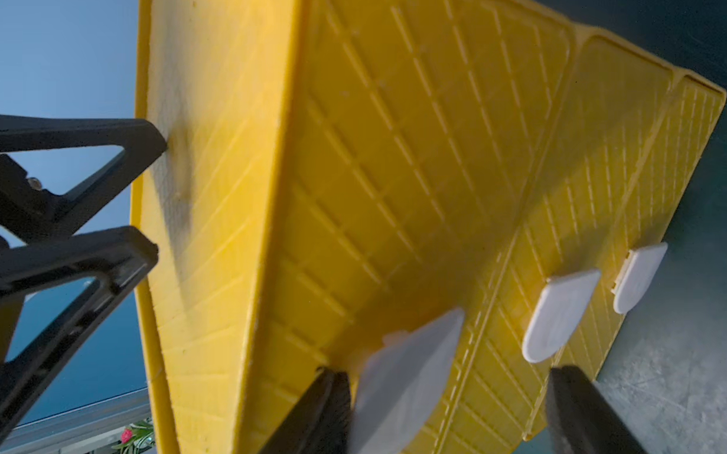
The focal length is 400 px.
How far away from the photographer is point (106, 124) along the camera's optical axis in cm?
18.3

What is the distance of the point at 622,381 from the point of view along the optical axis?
0.232 metres

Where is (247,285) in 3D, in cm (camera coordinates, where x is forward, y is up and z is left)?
(8.6, -1.0, 2.2)

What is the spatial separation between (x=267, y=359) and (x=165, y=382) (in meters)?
0.126

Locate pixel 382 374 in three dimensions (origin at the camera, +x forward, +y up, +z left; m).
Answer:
(0.096, -0.031, -0.005)

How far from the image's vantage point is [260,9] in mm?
74

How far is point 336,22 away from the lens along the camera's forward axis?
2.49 inches

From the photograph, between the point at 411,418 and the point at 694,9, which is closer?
the point at 411,418

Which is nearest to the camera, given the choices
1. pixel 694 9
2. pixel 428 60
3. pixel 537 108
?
pixel 428 60

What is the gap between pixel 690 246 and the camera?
0.622 feet

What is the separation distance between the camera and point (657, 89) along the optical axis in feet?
0.401

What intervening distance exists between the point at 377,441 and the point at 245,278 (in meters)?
0.049

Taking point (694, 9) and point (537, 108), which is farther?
point (694, 9)

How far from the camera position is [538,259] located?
0.128 metres

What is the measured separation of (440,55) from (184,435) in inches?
6.00

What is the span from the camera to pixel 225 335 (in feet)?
0.345

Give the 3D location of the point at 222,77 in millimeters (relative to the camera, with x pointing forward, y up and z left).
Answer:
(100, 34, 33)

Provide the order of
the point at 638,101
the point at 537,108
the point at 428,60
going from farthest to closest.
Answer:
the point at 638,101, the point at 537,108, the point at 428,60

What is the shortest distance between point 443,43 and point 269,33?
0.032 m

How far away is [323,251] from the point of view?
3.30 inches

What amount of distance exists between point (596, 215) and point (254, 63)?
12.6 centimetres

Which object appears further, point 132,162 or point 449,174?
point 132,162

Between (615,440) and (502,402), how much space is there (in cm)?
9.8
